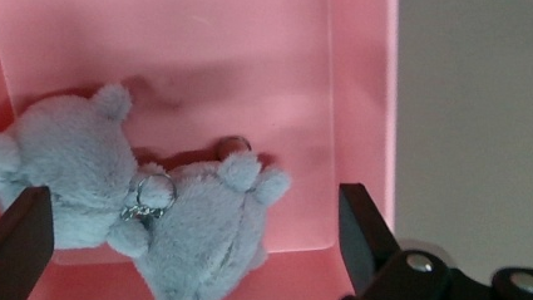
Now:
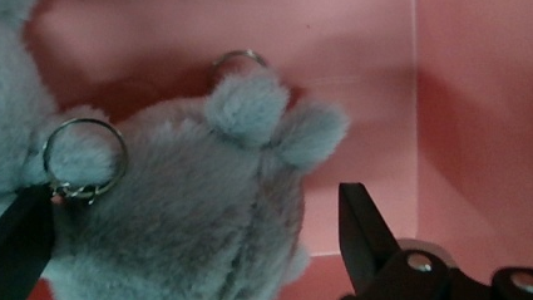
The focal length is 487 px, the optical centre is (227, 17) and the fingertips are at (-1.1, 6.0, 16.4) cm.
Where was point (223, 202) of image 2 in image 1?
[225, 219]
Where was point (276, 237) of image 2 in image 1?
[250, 238]
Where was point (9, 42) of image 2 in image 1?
[120, 132]
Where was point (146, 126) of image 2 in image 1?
[187, 177]
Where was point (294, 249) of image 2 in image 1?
[258, 246]
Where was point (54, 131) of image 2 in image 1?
[143, 180]
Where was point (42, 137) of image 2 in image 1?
[136, 182]
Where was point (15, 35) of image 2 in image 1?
[121, 127]
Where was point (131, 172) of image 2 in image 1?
[179, 201]
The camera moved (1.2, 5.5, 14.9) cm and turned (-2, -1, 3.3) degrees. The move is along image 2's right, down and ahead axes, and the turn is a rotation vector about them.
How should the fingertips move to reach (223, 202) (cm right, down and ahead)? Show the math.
In image 1: (225, 219)
Lens distortion: small, but the parallax is too slight for a reliable depth
Estimated depth ≈ 14.6 cm
Right of the camera = (x - centre x) · depth / focal length = (223 - 227) · 14.6 / 487 = -0.1 cm
Down from the camera = (y - centre y) · depth / focal length = (202 - 17) · 14.6 / 487 = 5.5 cm
From the fingertips = (right, down, depth) - fingertips = (-0.1, 5.5, 14.6) - (-1.1, 6.0, 16.4) = (1.0, -0.5, -1.8) cm
Is that point where the fingertips would close? yes
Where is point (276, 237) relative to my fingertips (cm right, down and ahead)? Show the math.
In image 1: (250, 238)
Lens distortion: small, but the parallax is too slight for a reliable depth
Estimated depth ≈ 15.1 cm
Right of the camera = (x - centre x) · depth / focal length = (276 - 227) · 15.1 / 487 = 1.5 cm
Down from the camera = (y - centre y) · depth / focal length = (237 - 17) · 15.1 / 487 = 6.8 cm
From the fingertips = (right, down, depth) - fingertips = (1.5, 6.8, 15.1) - (-1.1, 6.0, 16.4) = (2.6, 0.8, -1.3) cm
Is that point where the fingertips would close? maybe
